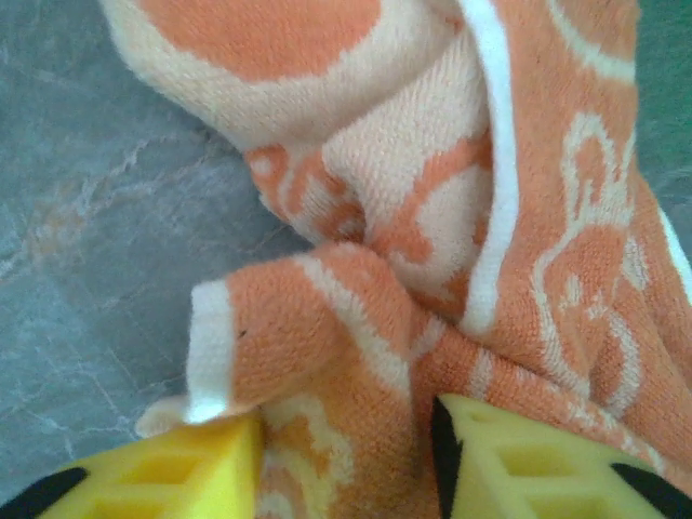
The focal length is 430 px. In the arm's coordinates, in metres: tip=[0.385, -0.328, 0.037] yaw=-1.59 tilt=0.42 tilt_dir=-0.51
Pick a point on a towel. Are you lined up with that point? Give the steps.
Towel: at (433, 216)
Where the gripper would land: (346, 417)
Error right in the image ≈ 0.013 m
Error up in the image ≈ 0.044 m
Image right, in the arm's axes = (cos(yaw), sin(yaw)) = (cos(-1.59), sin(-1.59)) = (-0.019, -1.000)
Image up, in the arm's axes = (-sin(yaw), cos(yaw)) = (1.000, -0.019)
Move = error right × image right + error up × image up = 0.013 × (-0.019, -1.000) + 0.044 × (1.000, -0.019) = (0.044, -0.014) m
New position = tip + move = (0.385, -0.328) + (0.044, -0.014) = (0.429, -0.342) m
Length of the move = √(0.044² + (-0.014)²) = 0.046 m
Lined up (within 0.02 m)? 0.046 ≥ 0.02, so no
